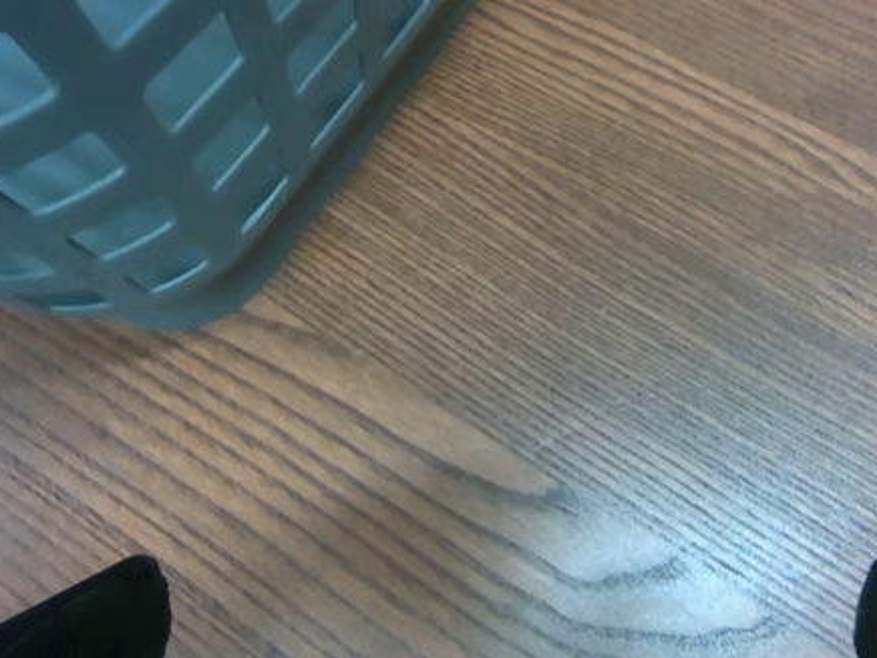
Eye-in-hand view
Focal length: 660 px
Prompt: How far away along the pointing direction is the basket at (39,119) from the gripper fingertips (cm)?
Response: 3.8

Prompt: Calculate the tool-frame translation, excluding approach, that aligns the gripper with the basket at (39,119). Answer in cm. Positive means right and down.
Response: (-7.2, -6.2)

